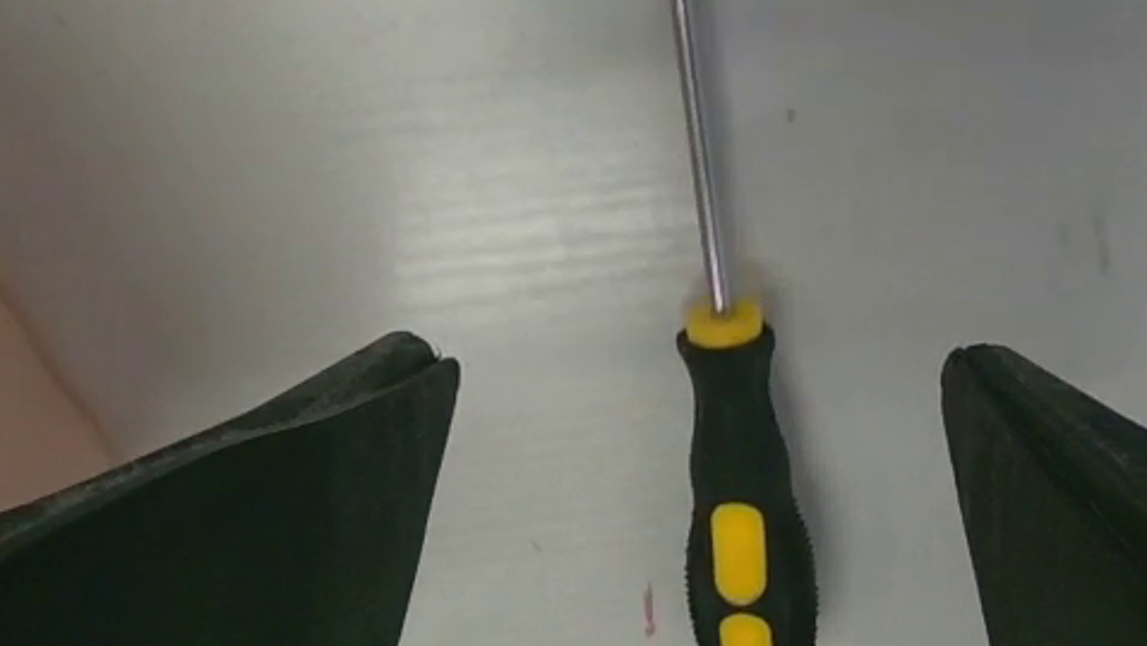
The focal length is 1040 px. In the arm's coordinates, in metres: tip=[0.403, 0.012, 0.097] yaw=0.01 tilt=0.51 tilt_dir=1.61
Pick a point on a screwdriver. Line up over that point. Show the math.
Screwdriver: pixel (752, 584)
Where the gripper would land: (705, 170)
Gap right in the picture ~ 0.012 m
Gap up in the picture ~ -0.090 m
Picture right, in the arm's axes = (cos(yaw), sin(yaw)) = (cos(0.01), sin(0.01)) = (1.000, 0.010)
Picture up, in the arm's axes = (-sin(yaw), cos(yaw)) = (-0.010, 1.000)
Move = gap right * picture right + gap up * picture up = 0.012 * (1.000, 0.010) + (-0.090) * (-0.010, 1.000) = (0.013, -0.090) m
New position = tip + move = (0.403, 0.012) + (0.013, -0.090) = (0.416, -0.078) m
Length of the move = sqrt(0.013**2 + (-0.090)**2) = 0.091 m
Lined up before the move (within 0.02 m)? 0.091 >= 0.02, so no
